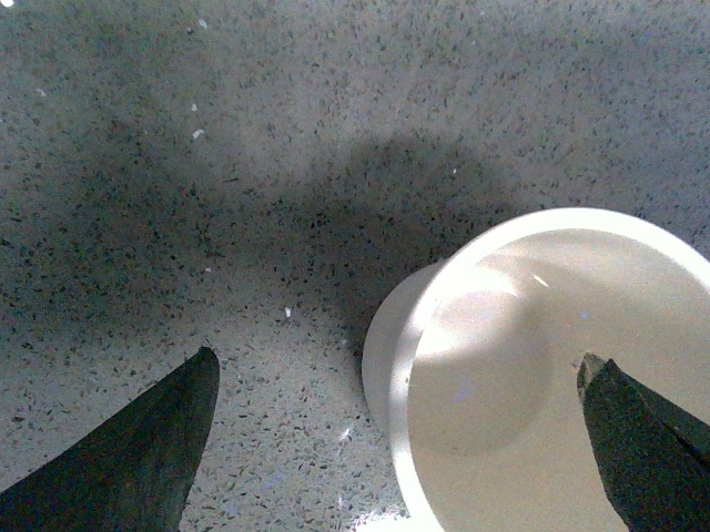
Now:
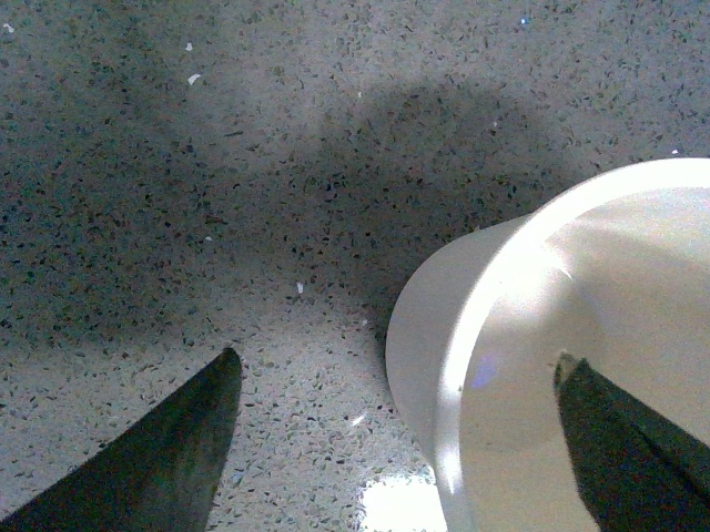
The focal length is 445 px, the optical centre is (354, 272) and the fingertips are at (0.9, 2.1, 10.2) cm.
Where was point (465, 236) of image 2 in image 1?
[429, 265]
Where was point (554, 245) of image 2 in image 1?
[505, 273]
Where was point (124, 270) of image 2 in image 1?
[134, 298]
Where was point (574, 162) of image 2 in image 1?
[522, 202]
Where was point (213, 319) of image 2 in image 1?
[211, 340]
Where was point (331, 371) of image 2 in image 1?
[314, 385]
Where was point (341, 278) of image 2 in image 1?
[323, 304]
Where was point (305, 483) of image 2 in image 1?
[292, 487]
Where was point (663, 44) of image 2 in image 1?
[593, 105]
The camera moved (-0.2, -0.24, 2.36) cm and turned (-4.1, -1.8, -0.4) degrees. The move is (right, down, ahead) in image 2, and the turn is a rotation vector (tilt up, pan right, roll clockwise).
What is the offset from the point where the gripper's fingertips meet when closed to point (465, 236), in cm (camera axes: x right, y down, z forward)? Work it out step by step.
In image 1: (429, 265)
Lens distortion: small
Corrected for the turn = (429, 265) rotated by (4.1, 1.8, 0.4) degrees = (444, 234)
Shift in x = 444 - 465 = -21 px
Pixels from centre = 444 - 354 = 90 px
Depth = (focal length * move right - pixels from centre * move ahead) / shift = (445 * (-0.2) - 90 * 2.36) / (-21) = (-89 - 212.4) / (-21) = -301.4 / (-21) = 14.4 cm
Right of the camera = (x - centre x) * depth / focal length = (465 - 354) * 14.4 / 445 = 3.6 cm
Down from the camera = (y - centre y) * depth / focal length = (236 - 272) * 14.4 / 445 = -1.2 cm
Offset = (right, down, depth) - fingertips = (3.6, -1.2, 14.4) - (0.9, 2.1, 10.2) = (2.7, -3.3, 4.2) cm
Between the fingers? no
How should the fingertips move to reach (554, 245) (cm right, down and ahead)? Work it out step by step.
In image 1: (505, 273)
Lens distortion: small
Corrected for the turn = (505, 273) rotated by (4.1, 1.8, 0.4) degrees = (521, 242)
Shift in x = 521 - 554 = -33 px
Pixels from centre = 521 - 354 = 167 px
Depth = (focal length * move right - pixels from centre * move ahead) / shift = (445 * (-0.2) - 167 * 2.36) / (-33) = (-89 - 394.12) / (-33) = -483.12 / (-33) = 14.6 cm
Right of the camera = (x - centre x) * depth / focal length = (554 - 354) * 14.6 / 445 = 6.6 cm
Down from the camera = (y - centre y) * depth / focal length = (245 - 272) * 14.6 / 445 = -0.9 cm
Offset = (right, down, depth) - fingertips = (6.6, -0.9, 14.6) - (0.9, 2.1, 10.2) = (5.7, -3.0, 4.4) cm
Between the fingers? no
